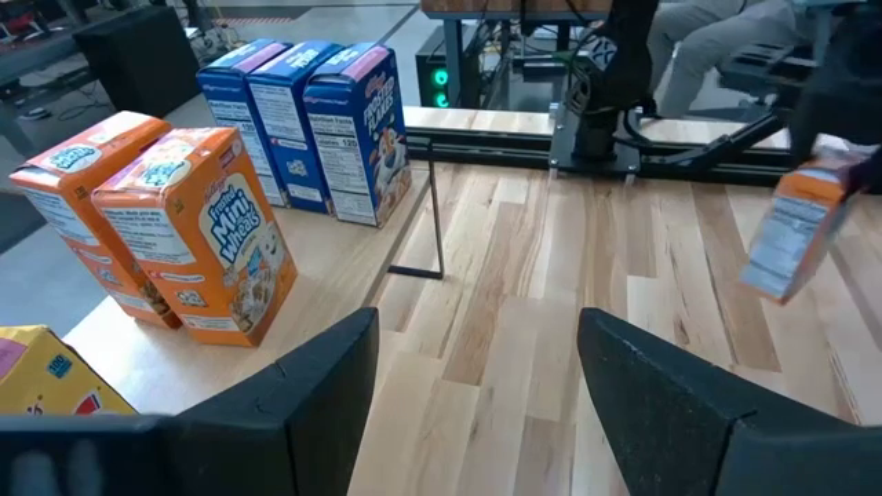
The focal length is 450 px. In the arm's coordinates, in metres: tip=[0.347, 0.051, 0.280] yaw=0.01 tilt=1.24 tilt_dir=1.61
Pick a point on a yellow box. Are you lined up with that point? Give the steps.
Yellow box: at (50, 385)
Going straight down, the gripper lands: below the picture
Error right in the picture ≈ -0.151 m
Error up in the picture ≈ 0.017 m
Picture right, in the arm's axes = (cos(yaw), sin(yaw)) = (cos(0.01), sin(0.01)) = (1.000, 0.010)
Picture up, in the arm's axes = (-sin(yaw), cos(yaw)) = (-0.010, 1.000)
Move = error right × picture right + error up × picture up = -0.151 × (1.000, 0.010) + 0.017 × (-0.010, 1.000) = (-0.151, 0.015) m
Goal = tip + move = (0.347, 0.051) + (-0.151, 0.015) = (0.196, 0.066) m
Distance to move = √((-0.151)² + 0.015²) = 0.152 m
Lined up (within 0.02 m)? 0.152 ≥ 0.02, so no
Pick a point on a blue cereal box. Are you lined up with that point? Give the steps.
Blue cereal box: at (277, 80)
Going straight down, the gripper lands: below the picture
Error right in the picture ≈ -0.127 m
Error up in the picture ≈ 0.243 m
Picture right, in the arm's axes = (cos(yaw), sin(yaw)) = (cos(0.01), sin(0.01)) = (1.000, 0.010)
Picture up, in the arm's axes = (-sin(yaw), cos(yaw)) = (-0.010, 1.000)
Move = error right × picture right + error up × picture up = -0.127 × (1.000, 0.010) + 0.243 × (-0.010, 1.000) = (-0.129, 0.242) m
Goal = tip + move = (0.347, 0.051) + (-0.129, 0.242) = (0.218, 0.293) m
Distance to move = √((-0.129)² + 0.242²) = 0.274 m
Lined up (within 0.02 m)? 0.274 ≥ 0.02, so no
